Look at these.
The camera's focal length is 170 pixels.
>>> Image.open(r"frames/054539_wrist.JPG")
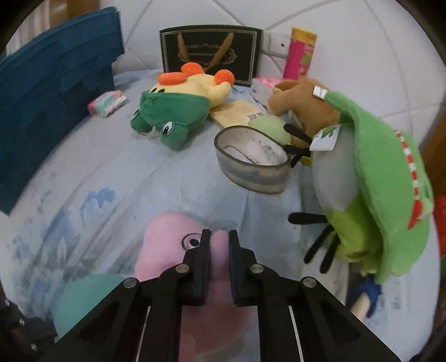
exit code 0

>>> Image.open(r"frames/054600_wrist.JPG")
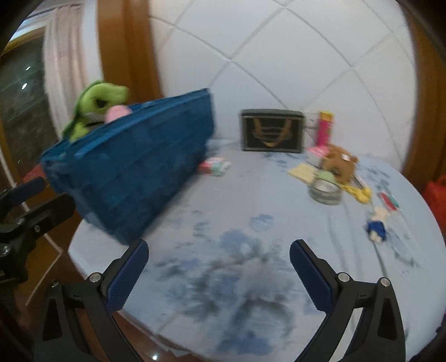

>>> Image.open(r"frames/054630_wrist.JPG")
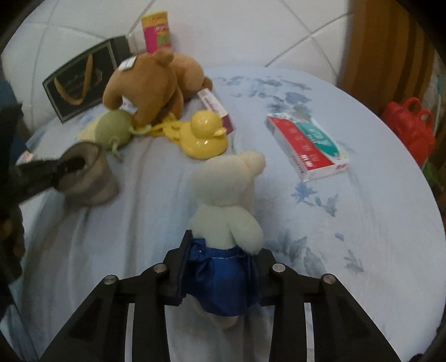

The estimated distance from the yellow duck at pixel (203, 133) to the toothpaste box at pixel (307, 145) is 11.6 cm.
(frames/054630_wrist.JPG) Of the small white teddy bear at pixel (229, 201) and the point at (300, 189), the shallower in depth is the small white teddy bear at pixel (229, 201).
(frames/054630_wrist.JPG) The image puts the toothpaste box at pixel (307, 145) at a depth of 17.3 cm.
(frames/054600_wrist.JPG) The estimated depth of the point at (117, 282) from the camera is 6.5 cm.
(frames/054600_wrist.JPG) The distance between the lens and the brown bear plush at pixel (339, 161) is 45.0 cm.
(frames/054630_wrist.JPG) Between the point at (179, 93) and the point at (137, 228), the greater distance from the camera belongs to the point at (179, 93).
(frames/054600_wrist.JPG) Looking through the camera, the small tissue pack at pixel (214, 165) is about 62.0 cm away.
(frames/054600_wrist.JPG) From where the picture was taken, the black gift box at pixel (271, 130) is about 68.5 cm away.
